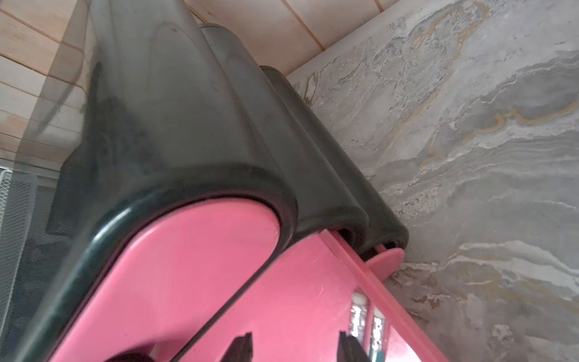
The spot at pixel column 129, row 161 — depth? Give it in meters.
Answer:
0.078
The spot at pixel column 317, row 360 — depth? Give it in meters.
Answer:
0.156
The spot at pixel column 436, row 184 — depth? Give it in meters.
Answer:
0.197
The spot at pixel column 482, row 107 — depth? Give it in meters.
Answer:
0.190
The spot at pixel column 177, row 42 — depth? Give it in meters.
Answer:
0.125
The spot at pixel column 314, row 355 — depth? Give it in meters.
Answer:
0.157
